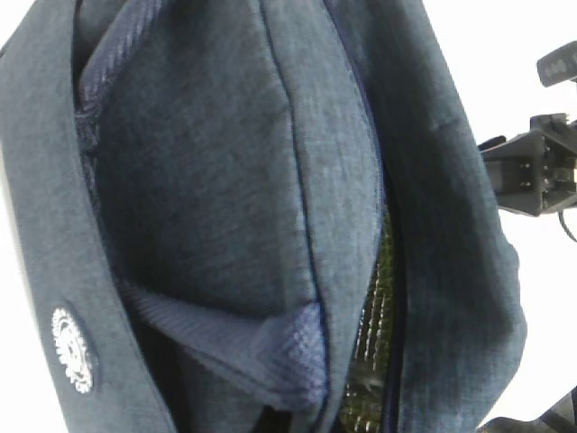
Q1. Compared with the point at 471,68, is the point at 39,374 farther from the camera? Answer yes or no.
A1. no

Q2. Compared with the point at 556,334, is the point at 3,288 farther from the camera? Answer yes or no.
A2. no

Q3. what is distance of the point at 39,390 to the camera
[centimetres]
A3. 25.1

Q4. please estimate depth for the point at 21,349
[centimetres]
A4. 25.2

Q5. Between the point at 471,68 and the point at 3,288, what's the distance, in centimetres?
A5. 48.1

